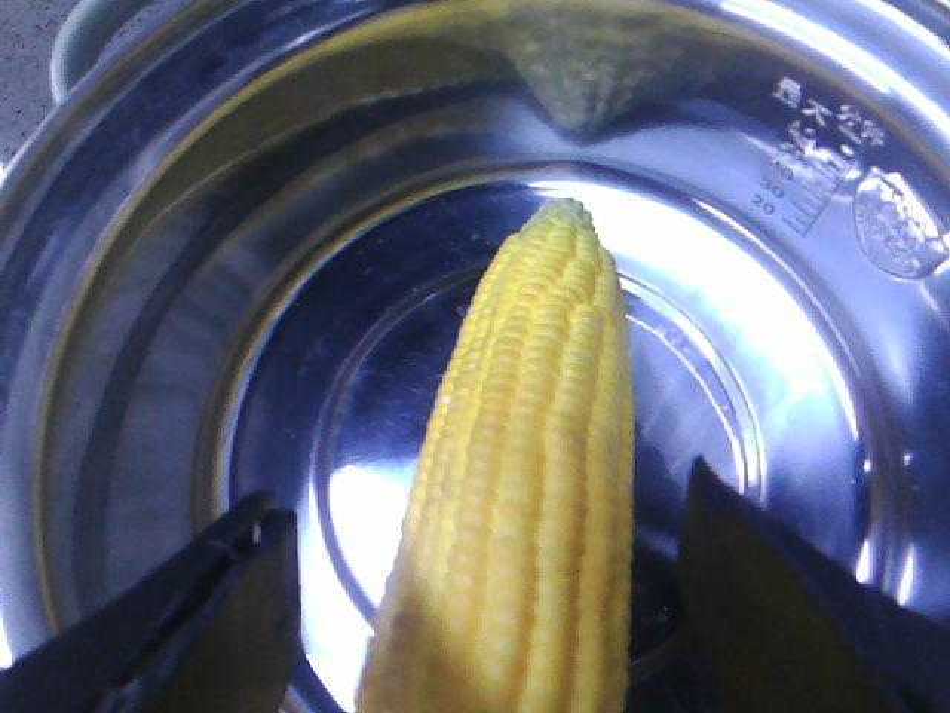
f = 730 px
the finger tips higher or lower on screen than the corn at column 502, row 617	higher
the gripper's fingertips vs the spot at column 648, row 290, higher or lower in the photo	lower
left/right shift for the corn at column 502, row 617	2 mm right
